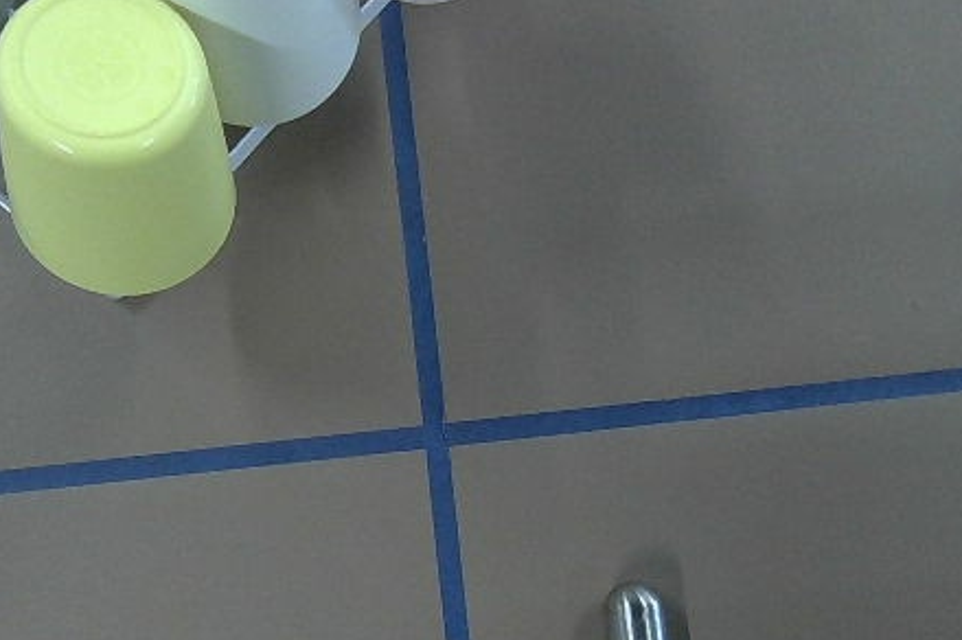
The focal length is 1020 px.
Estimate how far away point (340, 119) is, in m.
0.435
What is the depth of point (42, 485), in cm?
42.6
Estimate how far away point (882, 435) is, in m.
0.421
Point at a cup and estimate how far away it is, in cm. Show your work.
Location: (121, 187)
Opposite edges: (2, 160), (217, 117)
Size in the image = sqrt((217 - 2)^2 + (160 - 117)^2) = 219 px
Actual size: about 6.3 cm
Distance = focal length * actual size / size in the image = 1020 * 6.3 / 219 = 29.3 cm
